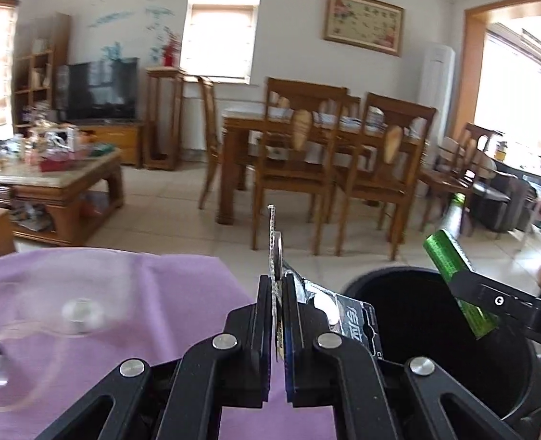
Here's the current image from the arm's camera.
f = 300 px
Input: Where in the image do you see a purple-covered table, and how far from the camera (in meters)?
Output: (67,371), 0.2 m
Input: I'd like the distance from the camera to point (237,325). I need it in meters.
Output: Estimated at 0.1 m.
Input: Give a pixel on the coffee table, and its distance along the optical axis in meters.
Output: (39,188), 1.3 m
